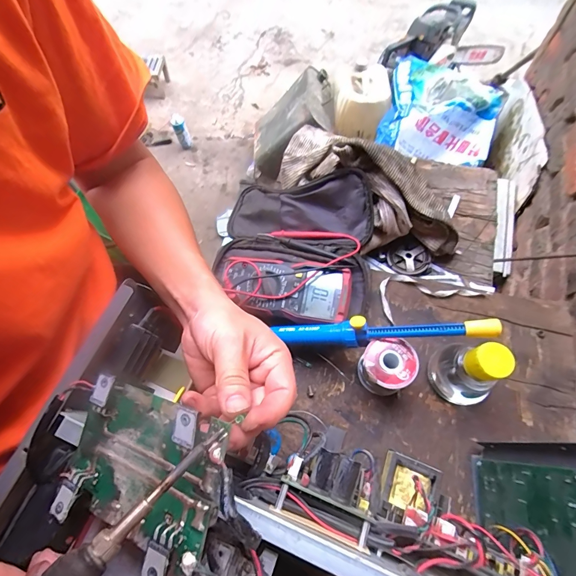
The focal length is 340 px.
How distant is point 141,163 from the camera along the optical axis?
1.210 feet

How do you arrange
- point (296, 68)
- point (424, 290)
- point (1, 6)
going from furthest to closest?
point (296, 68) → point (424, 290) → point (1, 6)

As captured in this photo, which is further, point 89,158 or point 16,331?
point 89,158

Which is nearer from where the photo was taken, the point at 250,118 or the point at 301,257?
the point at 301,257

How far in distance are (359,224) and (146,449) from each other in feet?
1.318

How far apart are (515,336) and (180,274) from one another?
0.462 metres

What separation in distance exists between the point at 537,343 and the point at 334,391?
28.9 centimetres

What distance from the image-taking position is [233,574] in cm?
25.9

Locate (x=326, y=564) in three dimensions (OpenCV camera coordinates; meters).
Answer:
(0.025, 0.181, 0.222)

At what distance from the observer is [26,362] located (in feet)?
0.891

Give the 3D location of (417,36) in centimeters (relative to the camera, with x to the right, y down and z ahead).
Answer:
(55.5, -108.2, 146.1)

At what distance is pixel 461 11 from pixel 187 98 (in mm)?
1629

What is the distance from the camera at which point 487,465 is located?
1.247 feet

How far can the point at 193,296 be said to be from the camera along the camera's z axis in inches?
11.96

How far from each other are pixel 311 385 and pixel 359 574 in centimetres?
24.6

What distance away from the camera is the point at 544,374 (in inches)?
17.89

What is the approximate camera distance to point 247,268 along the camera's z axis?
490 millimetres

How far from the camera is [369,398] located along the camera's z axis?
0.453 meters

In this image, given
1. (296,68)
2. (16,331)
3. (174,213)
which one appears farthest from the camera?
(296,68)

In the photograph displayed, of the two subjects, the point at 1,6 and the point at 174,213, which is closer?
the point at 1,6

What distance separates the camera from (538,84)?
107.4cm

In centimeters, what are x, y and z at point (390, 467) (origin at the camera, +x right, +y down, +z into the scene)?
(8.8, 15.4, 29.0)

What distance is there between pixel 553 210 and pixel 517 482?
0.770 meters
